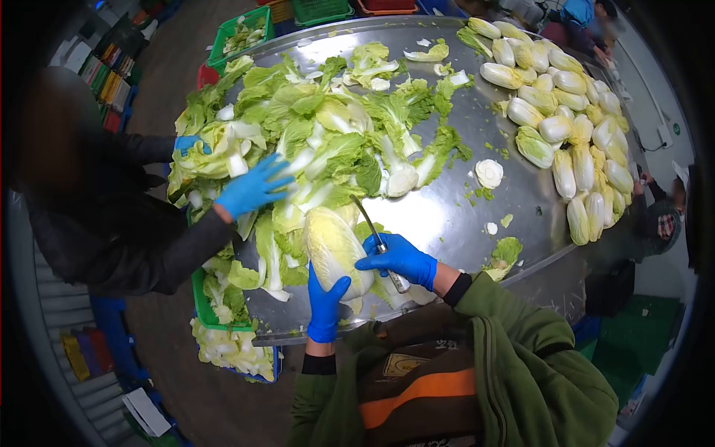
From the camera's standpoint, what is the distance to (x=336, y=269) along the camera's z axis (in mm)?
361

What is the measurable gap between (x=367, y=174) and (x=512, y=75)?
0.704 metres

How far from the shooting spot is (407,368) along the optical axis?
28.0cm

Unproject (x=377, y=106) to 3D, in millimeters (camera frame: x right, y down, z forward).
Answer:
(64, -329, 627)

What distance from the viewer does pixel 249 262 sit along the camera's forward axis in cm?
61.7

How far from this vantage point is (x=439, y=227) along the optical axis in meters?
0.613

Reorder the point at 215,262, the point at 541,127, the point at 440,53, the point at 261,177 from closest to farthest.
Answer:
the point at 261,177
the point at 541,127
the point at 440,53
the point at 215,262

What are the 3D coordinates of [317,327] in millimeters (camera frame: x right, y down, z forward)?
(-70, 200, 375)

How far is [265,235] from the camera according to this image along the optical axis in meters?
0.622

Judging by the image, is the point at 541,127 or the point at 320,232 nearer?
the point at 320,232

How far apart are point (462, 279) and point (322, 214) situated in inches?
10.11

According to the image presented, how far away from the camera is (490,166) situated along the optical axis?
24.25 inches

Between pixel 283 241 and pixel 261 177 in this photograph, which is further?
pixel 283 241

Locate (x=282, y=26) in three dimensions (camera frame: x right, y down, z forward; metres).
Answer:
(-0.656, -1.695, 1.425)

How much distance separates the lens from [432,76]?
70.7 cm

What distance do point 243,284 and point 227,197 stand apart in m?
0.281

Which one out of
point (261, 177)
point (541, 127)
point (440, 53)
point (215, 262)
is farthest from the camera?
point (215, 262)

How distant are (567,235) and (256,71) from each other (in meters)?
1.352

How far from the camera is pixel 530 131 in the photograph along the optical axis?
0.576 m

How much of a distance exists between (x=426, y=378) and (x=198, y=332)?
1.391 m

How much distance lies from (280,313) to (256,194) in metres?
0.348

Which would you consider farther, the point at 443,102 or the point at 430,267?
the point at 443,102

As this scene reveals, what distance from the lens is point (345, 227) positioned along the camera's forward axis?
377 millimetres
